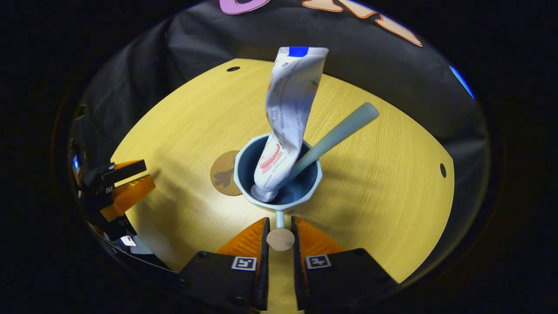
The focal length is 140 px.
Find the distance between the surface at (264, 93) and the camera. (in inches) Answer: about 11.9 in
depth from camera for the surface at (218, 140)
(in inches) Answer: about 9.5 in
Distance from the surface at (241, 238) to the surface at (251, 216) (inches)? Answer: about 3.5 in
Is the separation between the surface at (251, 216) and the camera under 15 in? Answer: yes
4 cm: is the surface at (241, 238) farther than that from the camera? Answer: yes
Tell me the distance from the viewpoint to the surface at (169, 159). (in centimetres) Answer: about 22.7 cm
